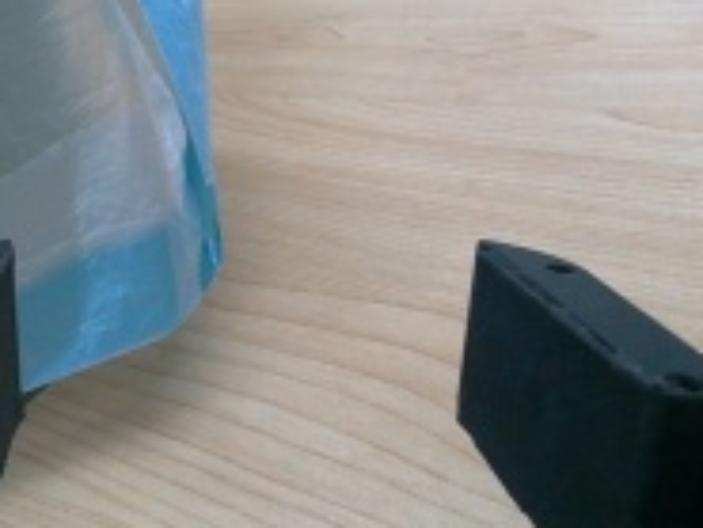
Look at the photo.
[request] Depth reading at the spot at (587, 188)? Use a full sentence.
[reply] Judging by eye, the spot at (587, 188) is 24.8 centimeters from the camera.
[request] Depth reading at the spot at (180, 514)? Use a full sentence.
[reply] Judging by eye, the spot at (180, 514) is 18.4 centimeters from the camera.
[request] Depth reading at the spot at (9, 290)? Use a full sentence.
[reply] Judging by eye, the spot at (9, 290) is 10.9 centimeters from the camera.
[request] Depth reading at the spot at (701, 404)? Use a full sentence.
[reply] Judging by eye, the spot at (701, 404) is 7.9 centimeters from the camera.
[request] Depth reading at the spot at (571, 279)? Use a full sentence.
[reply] Judging by eye, the spot at (571, 279) is 10.2 centimeters from the camera.
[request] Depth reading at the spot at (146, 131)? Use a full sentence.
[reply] Judging by eye, the spot at (146, 131) is 17.6 centimeters from the camera.
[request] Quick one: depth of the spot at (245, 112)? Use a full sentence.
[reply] The distance between the camera and the spot at (245, 112) comes out to 32.3 centimeters.
